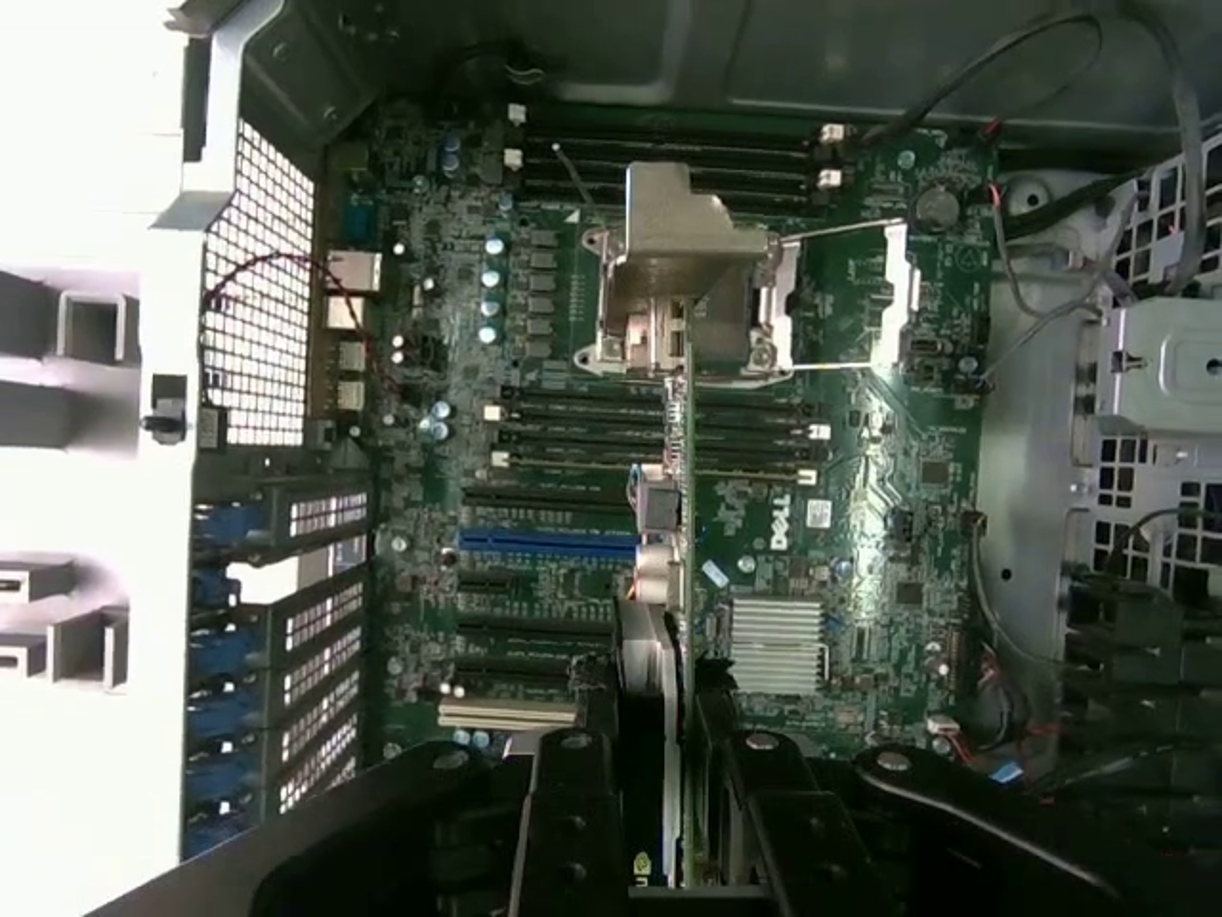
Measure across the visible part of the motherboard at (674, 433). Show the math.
Real size ≈ 29.6 cm
Edge pixels: (353, 430), (979, 437)
Size in the image = √((979 − 353)² + (437 − 430)²) = 626 px
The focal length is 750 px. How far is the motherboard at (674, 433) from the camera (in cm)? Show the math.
Depth = focal length × real size ÷ size in the image = 750 × 29.6 ÷ 626 = 35.5 cm
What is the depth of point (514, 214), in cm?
35.3
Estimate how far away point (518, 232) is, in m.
0.353
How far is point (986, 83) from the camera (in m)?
0.313
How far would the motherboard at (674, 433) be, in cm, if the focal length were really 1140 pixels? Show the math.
Depth = focal length × real size ÷ size in the image = 1140 × 29.6 ÷ 626 = 53.9 cm
